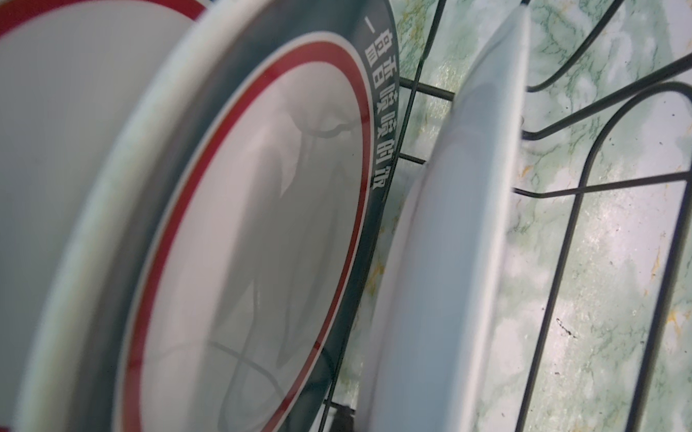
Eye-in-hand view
| point 43,24 distance from viewpoint | 0.08 metres |
| point 610,369 distance from viewpoint | 0.20 metres |
| point 362,233 distance from viewpoint | 0.18 metres |
| point 516,403 distance from viewpoint | 0.20 metres |
| point 590,315 distance from viewpoint | 0.20 metres |
| point 559,212 distance from viewpoint | 0.20 metres |
| depth reading for point 306,70 | 0.08 metres |
| 3D dist point 362,233 to point 306,70 | 0.10 metres |
